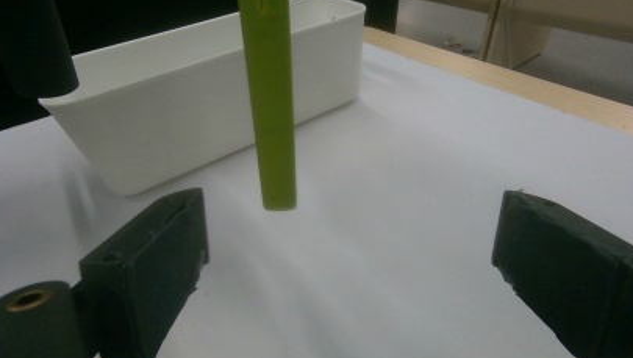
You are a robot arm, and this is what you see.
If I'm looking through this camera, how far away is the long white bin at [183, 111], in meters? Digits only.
0.266
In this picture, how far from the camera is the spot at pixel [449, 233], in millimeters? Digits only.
232
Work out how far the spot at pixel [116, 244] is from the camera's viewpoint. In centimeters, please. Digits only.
6.4
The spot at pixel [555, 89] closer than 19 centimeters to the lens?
No.
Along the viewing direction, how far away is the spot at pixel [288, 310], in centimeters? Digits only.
20.1
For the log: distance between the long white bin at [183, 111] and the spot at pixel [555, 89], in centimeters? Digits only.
41.1
